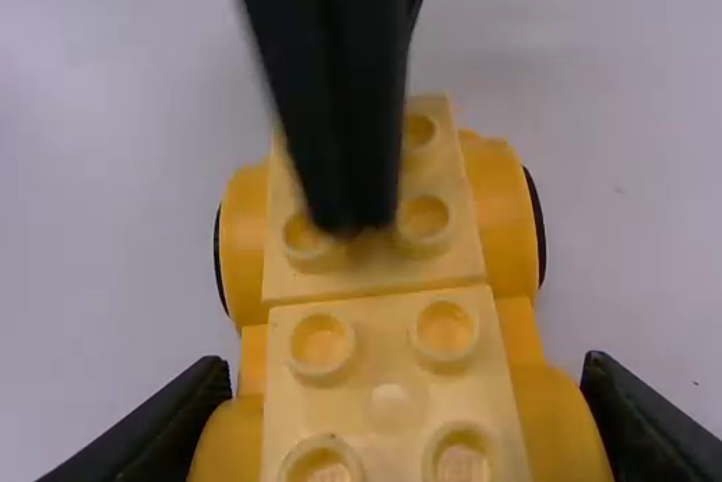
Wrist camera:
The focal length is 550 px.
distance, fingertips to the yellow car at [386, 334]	1.1 inches
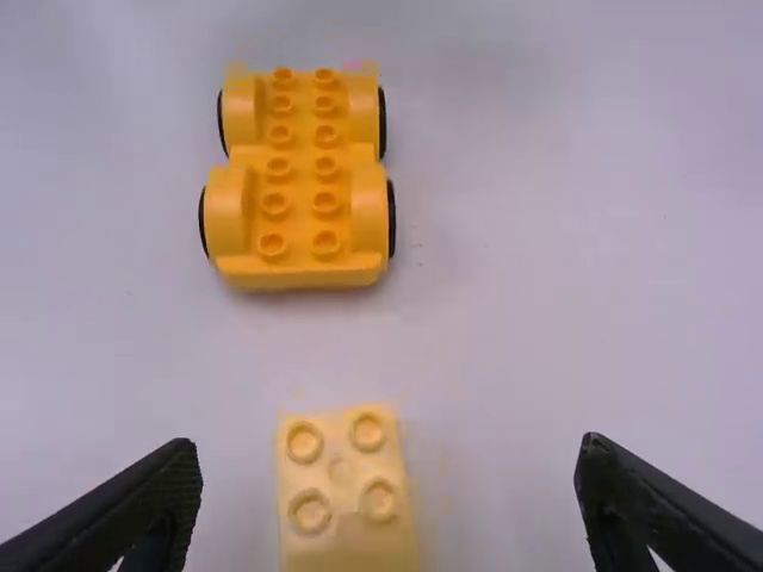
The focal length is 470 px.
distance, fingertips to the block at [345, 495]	0.9 inches
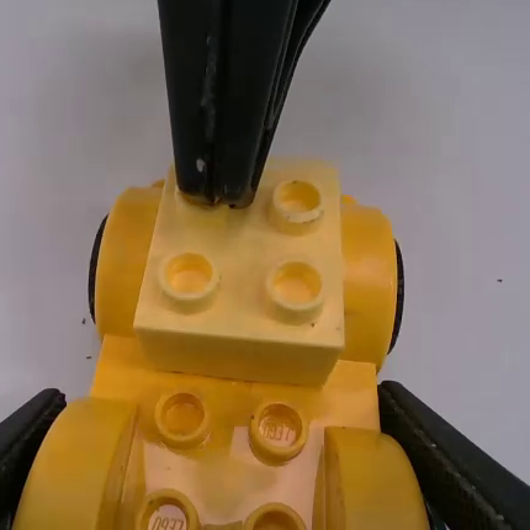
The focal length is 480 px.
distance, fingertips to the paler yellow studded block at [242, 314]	1.3 inches
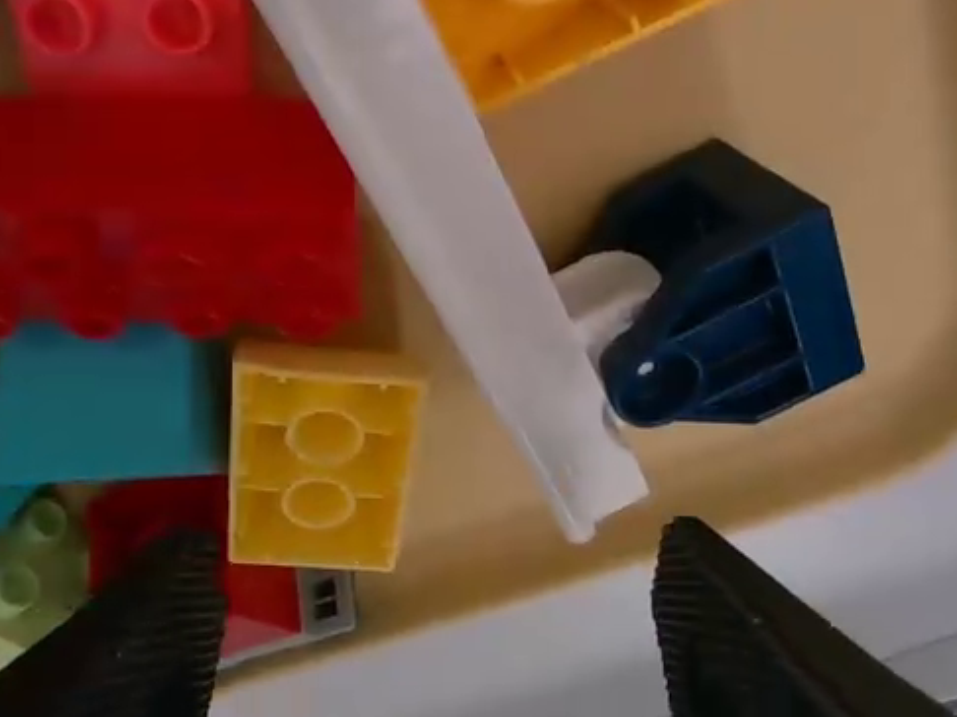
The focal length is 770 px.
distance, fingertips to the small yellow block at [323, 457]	1.6 inches
